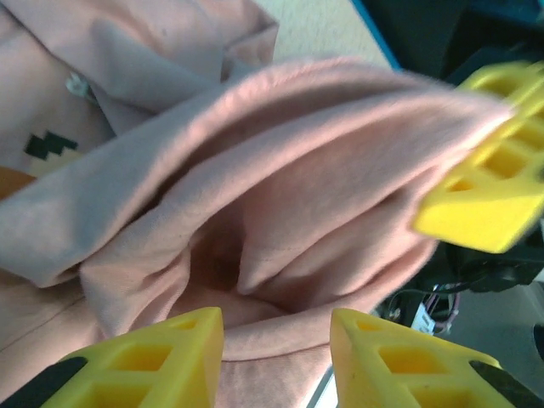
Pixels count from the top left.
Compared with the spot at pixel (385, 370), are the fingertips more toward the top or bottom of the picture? The fingertips are nearer the top of the picture than the spot at pixel (385, 370).
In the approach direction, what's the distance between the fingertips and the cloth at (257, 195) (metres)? Around 0.056 m forward.
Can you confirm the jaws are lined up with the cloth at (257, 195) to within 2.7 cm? Yes
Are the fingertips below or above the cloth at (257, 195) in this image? The fingertips appear below the cloth at (257, 195) in the image.
